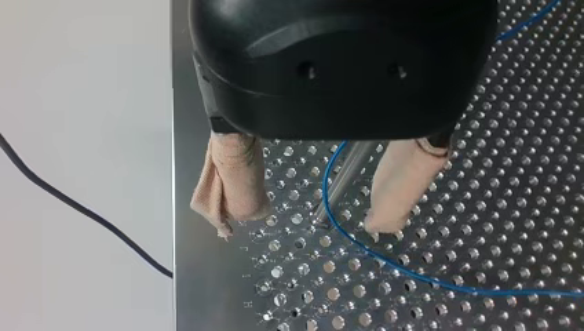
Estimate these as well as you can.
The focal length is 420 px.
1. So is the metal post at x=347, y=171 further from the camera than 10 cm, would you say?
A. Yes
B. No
A. Yes
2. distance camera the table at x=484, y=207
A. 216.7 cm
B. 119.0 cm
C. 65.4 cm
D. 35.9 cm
D. 35.9 cm
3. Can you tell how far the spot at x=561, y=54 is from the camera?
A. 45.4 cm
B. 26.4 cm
A. 45.4 cm
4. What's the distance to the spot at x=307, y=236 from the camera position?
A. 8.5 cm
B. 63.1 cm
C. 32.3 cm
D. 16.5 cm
C. 32.3 cm
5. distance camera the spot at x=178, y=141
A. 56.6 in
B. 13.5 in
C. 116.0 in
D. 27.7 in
B. 13.5 in
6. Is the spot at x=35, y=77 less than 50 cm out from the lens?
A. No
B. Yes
B. Yes
